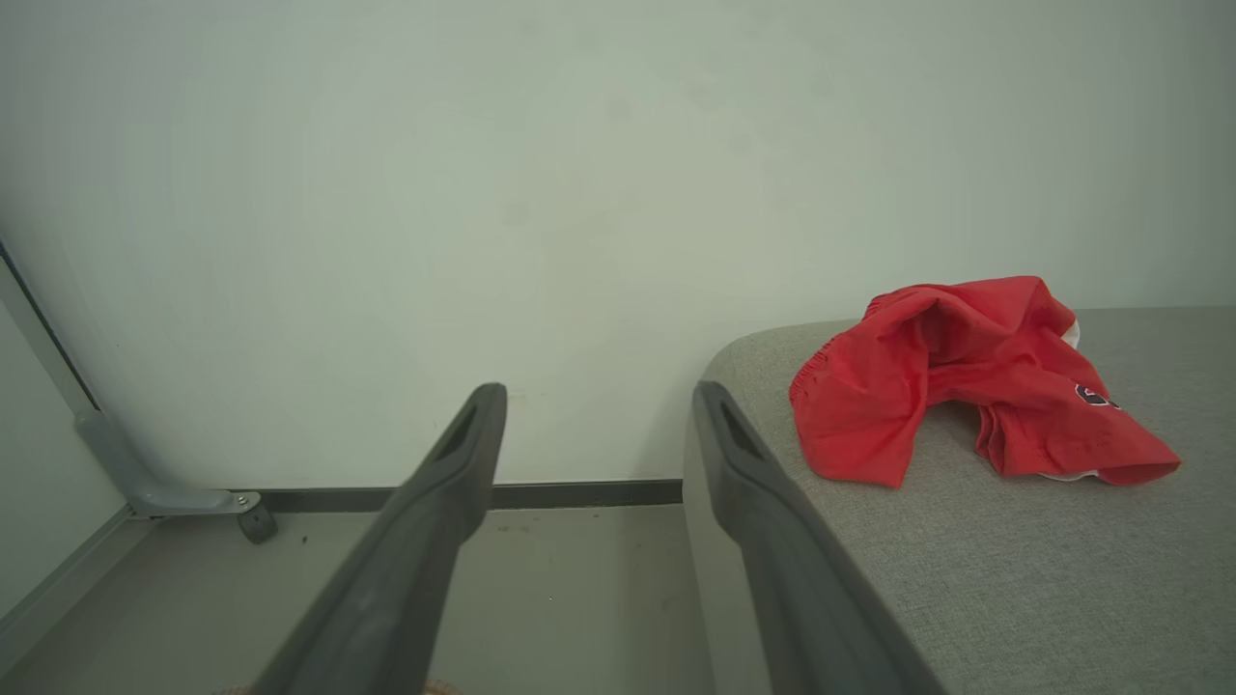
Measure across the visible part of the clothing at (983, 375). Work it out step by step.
True size: about 11.5 cm
Opposite edges: (982, 281), (984, 456)
Size in pixels = sqrt((984 - 982)^2 + (456 - 281)^2) = 175 px
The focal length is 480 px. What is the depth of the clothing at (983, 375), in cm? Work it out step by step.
Depth = focal length * true size / size in pixels = 480 * 11.5 / 175 = 31.5 cm
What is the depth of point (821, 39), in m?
0.461
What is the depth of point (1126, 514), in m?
0.250
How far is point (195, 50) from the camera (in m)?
0.469
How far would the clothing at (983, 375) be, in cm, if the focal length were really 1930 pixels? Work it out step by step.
Depth = focal length * true size / size in pixels = 1930 * 11.5 / 175 = 126.8 cm
